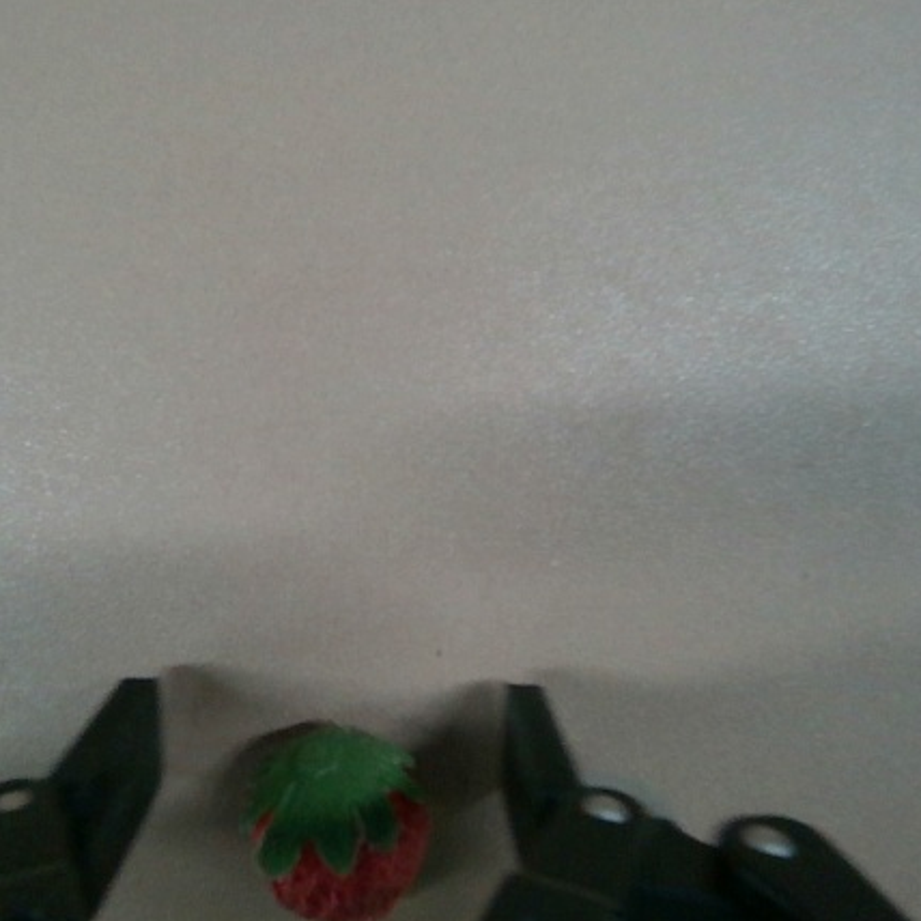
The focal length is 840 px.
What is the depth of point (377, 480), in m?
0.16
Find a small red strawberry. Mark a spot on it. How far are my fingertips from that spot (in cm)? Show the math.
Where the fingertips would meet: at (331, 750), depth ~ 16.4 cm
Small red strawberry: at (336, 812), depth ~ 13.2 cm
Forward = object depth - fingertip depth = 13.2 - 16.4 = -3.2 cm
Right of the fingertips ~ 0.3 cm
Down from the fingertips ~ -0.2 cm
Straight-line distance = sqrt(forward**2 + right**2 + down**2) = sqrt((-3.2)**2 + 0.3**2 + (-0.2)**2) = 3.2 cm
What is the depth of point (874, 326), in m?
0.16
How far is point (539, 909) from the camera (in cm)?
8.6
